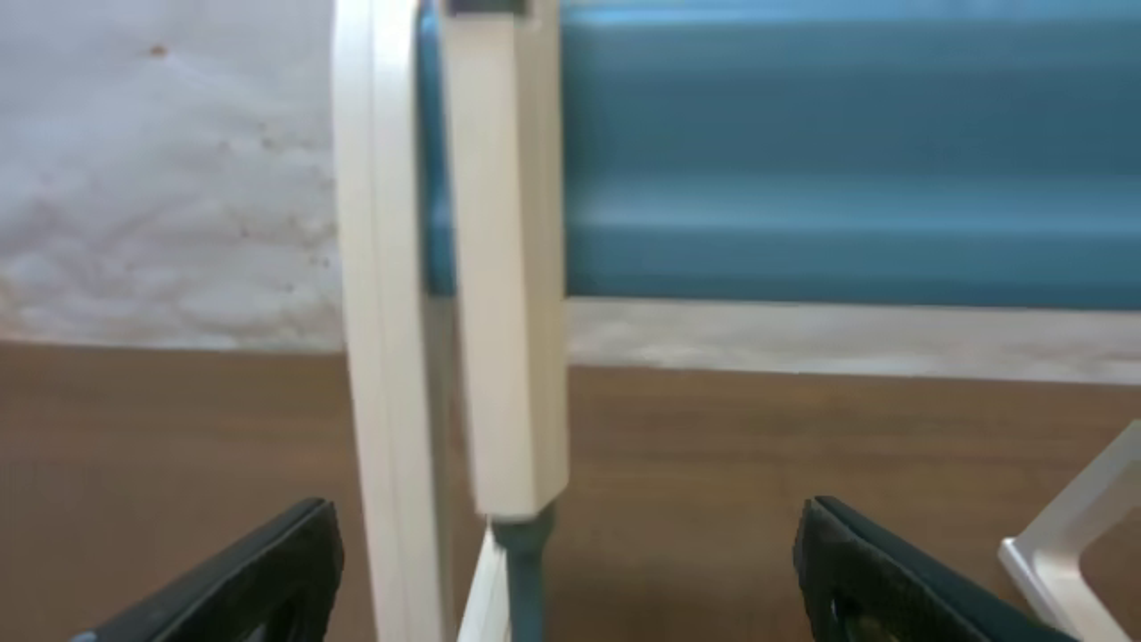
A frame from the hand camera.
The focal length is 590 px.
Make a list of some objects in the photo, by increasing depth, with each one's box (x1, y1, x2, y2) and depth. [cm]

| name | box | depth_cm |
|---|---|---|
| white curved bracket | [332, 0, 455, 642] | 15.4 |
| white curved bracket | [998, 421, 1141, 642] | 28.4 |

